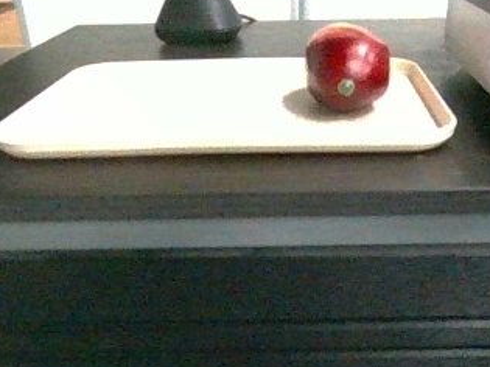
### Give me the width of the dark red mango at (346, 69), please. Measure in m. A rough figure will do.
Roughly 0.06 m.

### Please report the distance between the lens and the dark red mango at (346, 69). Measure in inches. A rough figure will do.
Roughly 17 in.

